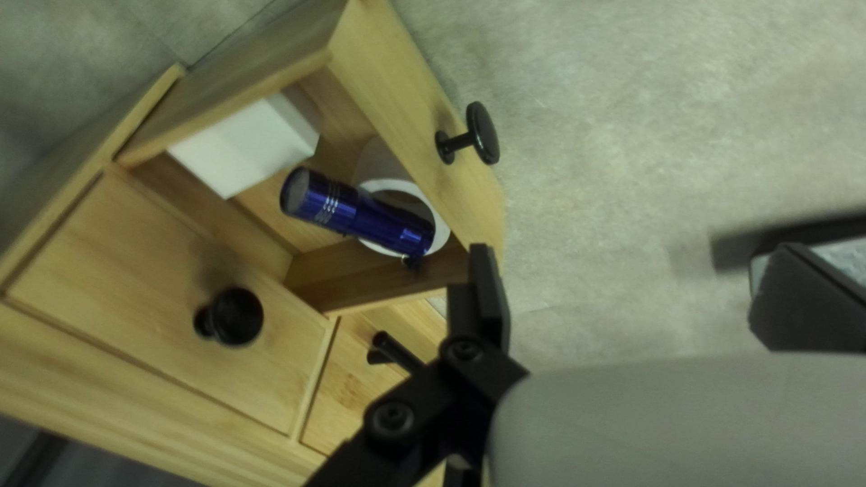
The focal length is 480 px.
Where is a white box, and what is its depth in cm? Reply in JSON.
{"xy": [244, 144], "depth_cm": 23.5}
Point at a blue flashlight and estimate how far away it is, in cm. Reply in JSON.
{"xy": [361, 215], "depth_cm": 24.2}
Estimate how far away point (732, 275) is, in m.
0.344
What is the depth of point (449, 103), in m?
0.256
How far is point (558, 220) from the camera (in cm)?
32.7
